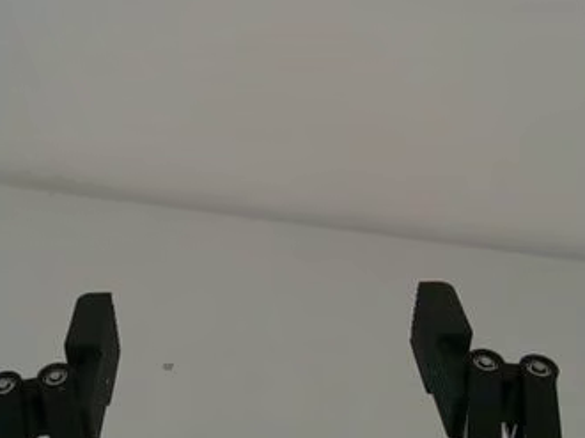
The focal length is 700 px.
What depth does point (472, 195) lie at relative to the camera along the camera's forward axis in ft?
1.364

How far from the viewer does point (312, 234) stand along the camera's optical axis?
1.363ft

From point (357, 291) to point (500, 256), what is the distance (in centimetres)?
9.5

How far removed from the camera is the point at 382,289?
1.236 feet

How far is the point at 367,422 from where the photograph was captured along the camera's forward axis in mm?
300

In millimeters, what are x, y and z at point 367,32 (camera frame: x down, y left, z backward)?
(-100, -40, -378)

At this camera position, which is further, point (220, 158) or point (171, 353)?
point (220, 158)

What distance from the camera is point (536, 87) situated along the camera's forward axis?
0.376 m

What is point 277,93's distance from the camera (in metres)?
0.407

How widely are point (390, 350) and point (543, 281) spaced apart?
110mm

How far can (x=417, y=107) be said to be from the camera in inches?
15.53

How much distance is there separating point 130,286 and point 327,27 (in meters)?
0.175

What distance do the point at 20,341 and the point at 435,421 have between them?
0.632 feet

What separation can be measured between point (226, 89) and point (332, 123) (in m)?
0.066

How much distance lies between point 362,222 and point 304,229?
0.041 m

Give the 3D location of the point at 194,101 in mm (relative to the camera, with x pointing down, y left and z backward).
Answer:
(-71, 60, -422)

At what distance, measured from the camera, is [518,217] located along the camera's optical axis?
0.417 m

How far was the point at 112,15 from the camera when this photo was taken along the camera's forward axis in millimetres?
404

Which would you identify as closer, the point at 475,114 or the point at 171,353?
the point at 171,353

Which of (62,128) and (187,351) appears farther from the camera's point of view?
(62,128)

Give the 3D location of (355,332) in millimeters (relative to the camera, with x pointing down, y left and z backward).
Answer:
(56, -30, -347)
